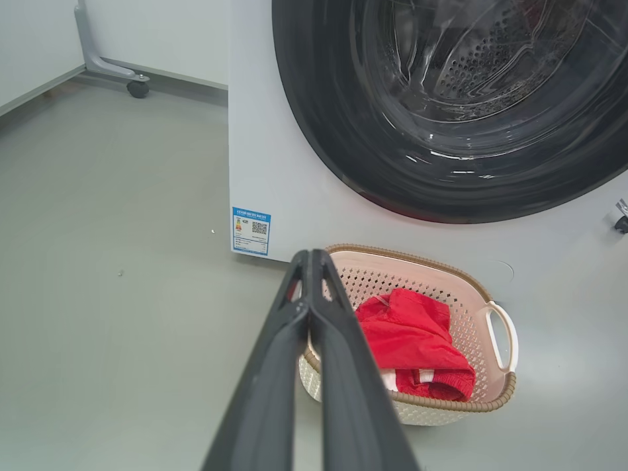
Query: In three-dimensional space, how far apart are the point at [158, 141] and the point at [423, 86]?
Result: 31.7 inches
Query: In this photo, does the point at [319, 195] lie less than 9 inches from the point the shot was taken from?
Result: Nope
Query: What distance is the point at [324, 121] from the camera at?
Result: 17.3 inches
Query: is the point at [207, 71] behind the point at [389, 78] depth-wise
Result: Yep
Query: Is it the case that the point at [497, 359] lies farther from the camera than the point at [158, 141]?
Result: Nope
